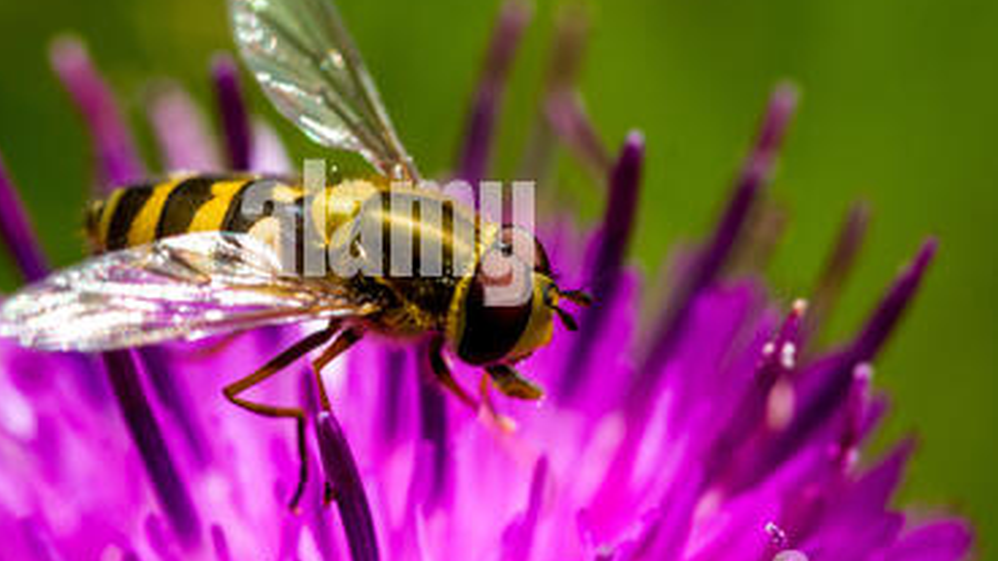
In this image, the depth of the insect at column 291, row 229 is roughly 0.056 m.
The estimated distance from pixel column 964, row 90 to pixel column 858, row 63 is 0.003 m.
Pixel column 858, row 63 is at a depth of 0.076 m.
